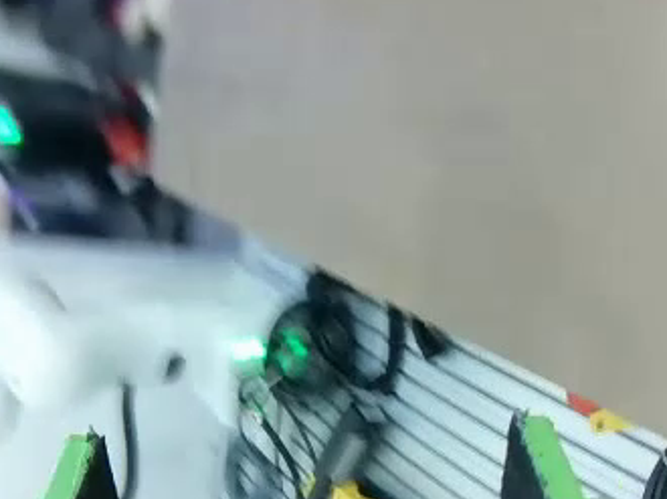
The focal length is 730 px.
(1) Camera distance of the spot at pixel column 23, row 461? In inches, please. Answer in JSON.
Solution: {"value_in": 58.6}
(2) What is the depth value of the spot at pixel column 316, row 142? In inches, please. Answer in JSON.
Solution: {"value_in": 29.4}
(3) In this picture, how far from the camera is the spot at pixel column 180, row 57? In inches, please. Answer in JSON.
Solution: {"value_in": 40.4}
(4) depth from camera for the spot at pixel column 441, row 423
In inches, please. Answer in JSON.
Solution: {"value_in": 30.7}
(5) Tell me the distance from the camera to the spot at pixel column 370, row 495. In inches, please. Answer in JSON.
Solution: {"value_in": 34.1}
